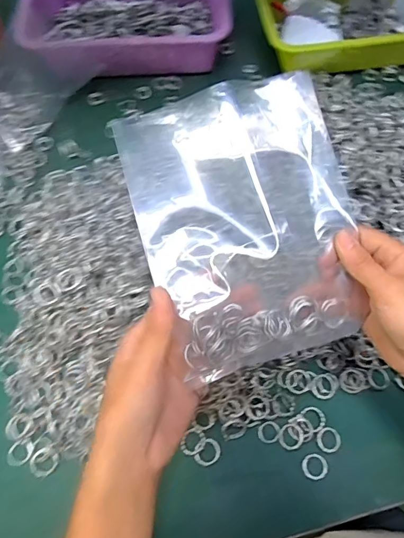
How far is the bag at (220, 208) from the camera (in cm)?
28.7
